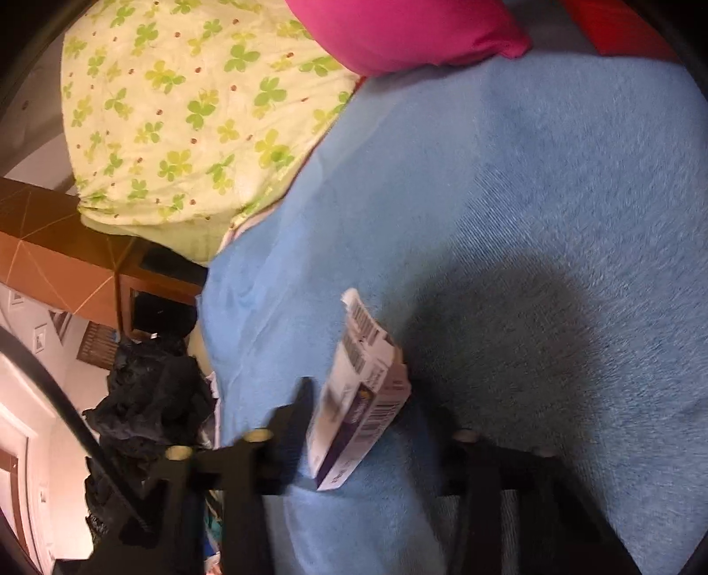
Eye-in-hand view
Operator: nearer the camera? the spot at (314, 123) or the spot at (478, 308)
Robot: spot at (478, 308)
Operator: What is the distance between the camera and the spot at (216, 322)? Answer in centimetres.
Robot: 55.4
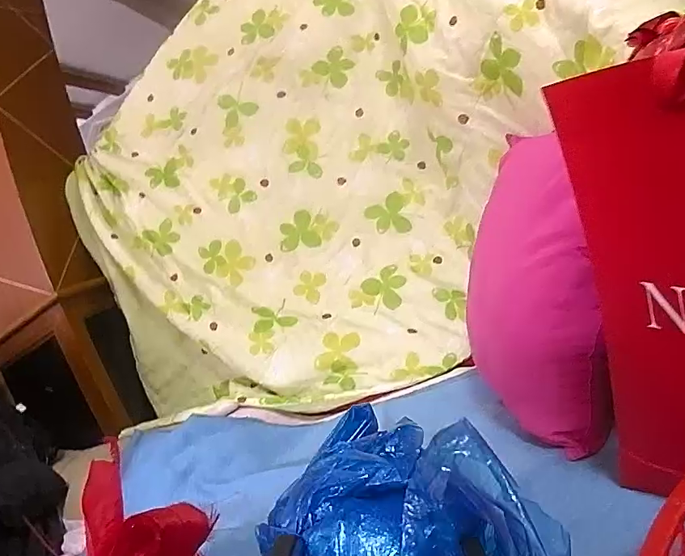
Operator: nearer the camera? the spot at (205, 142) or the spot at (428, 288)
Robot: spot at (428, 288)
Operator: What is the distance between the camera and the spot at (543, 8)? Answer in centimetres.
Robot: 59.5
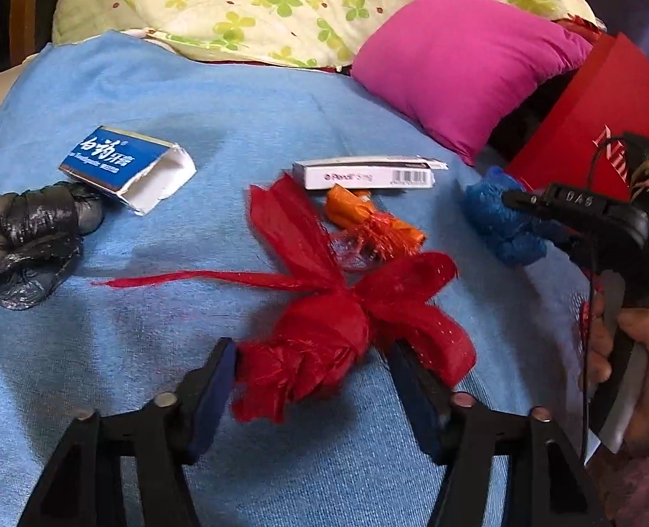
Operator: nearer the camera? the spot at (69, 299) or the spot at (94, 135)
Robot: spot at (69, 299)
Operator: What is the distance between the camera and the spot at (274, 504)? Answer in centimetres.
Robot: 9.0
